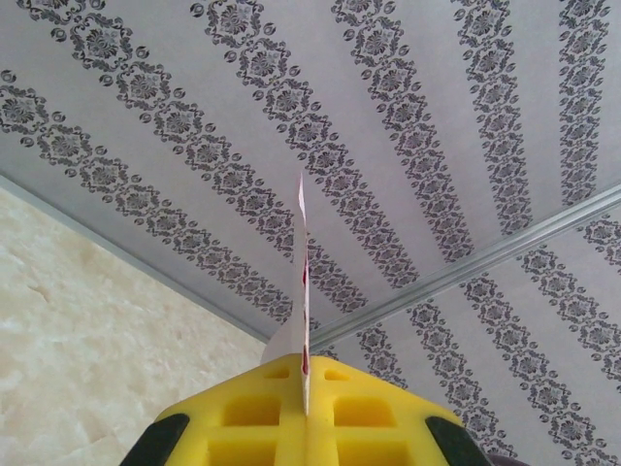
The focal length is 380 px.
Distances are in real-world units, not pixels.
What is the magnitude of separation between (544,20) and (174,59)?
49.9 cm

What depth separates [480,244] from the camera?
0.858 m

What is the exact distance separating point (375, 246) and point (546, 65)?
413 millimetres

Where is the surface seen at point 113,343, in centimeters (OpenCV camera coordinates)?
(-24.6, 13.8, 48.9)

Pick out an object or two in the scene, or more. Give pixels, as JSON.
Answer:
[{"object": "letter", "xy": [302, 282]}]

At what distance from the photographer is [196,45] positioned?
1.440 feet

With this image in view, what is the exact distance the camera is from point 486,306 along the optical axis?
0.826 metres

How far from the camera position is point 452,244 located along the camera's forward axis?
834 millimetres

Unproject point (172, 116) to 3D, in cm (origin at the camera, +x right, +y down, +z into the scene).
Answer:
(-17.0, -15.5, 49.1)

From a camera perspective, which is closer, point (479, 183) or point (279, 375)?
point (279, 375)

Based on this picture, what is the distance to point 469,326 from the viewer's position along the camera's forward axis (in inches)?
32.35

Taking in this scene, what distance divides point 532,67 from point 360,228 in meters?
0.374

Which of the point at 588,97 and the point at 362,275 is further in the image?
the point at 362,275

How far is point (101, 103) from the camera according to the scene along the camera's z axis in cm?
45.8

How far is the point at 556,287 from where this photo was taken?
2.547 feet

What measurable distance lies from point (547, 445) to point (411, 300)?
370 mm

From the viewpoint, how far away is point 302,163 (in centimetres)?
59.5

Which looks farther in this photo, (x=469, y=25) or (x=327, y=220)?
(x=327, y=220)
